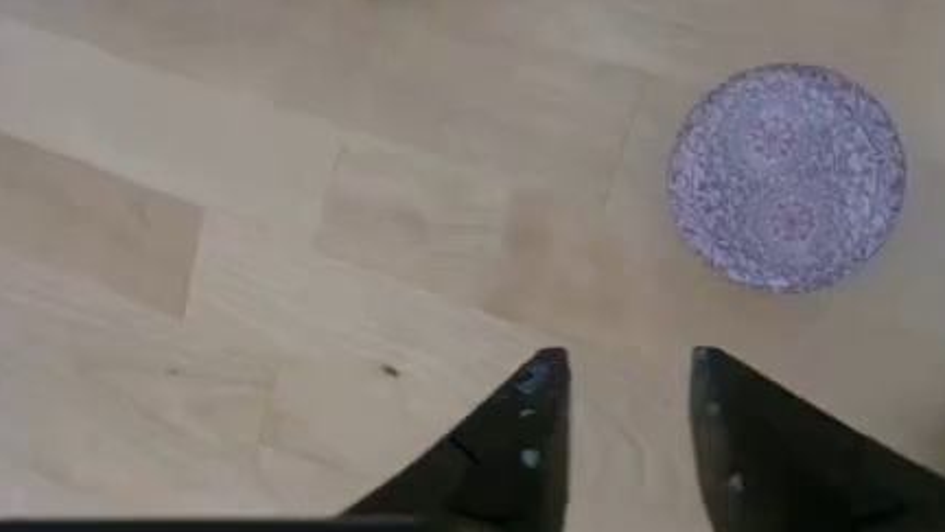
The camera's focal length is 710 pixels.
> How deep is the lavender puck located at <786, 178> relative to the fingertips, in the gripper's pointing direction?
86 mm.
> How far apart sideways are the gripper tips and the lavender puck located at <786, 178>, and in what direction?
50 mm right.
